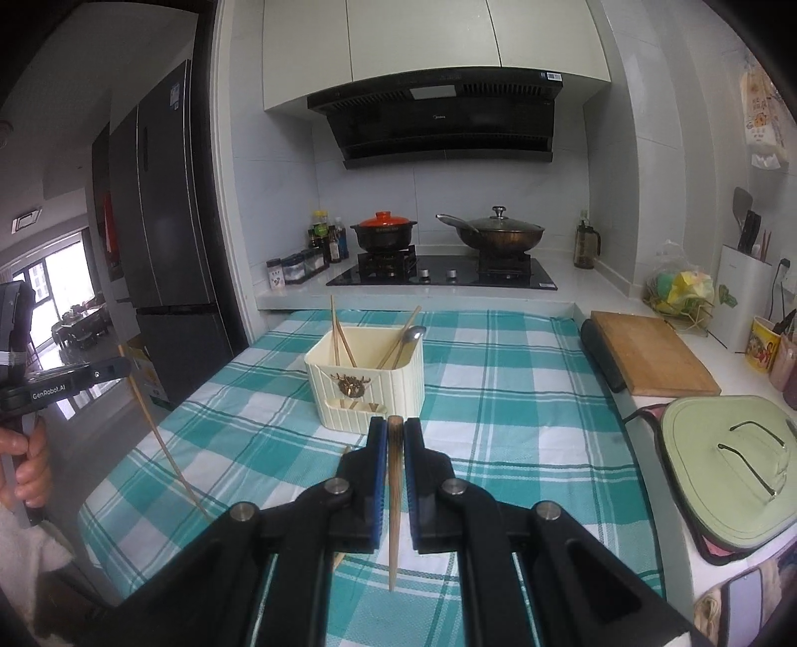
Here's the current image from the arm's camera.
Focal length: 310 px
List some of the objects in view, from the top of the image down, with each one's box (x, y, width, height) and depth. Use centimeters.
1. dark gray refrigerator: [109, 61, 136, 344], 95.2 cm
2. black range hood: [307, 67, 255, 101], 84.6 cm
3. black pot with orange lid: [351, 211, 66, 42], 101.8 cm
4. black gas stove: [327, 246, 230, 44], 106.1 cm
5. metal spoon: [391, 325, 35, 45], 47.2 cm
6. cream plastic basket: [305, 326, 120, 108], 42.8 cm

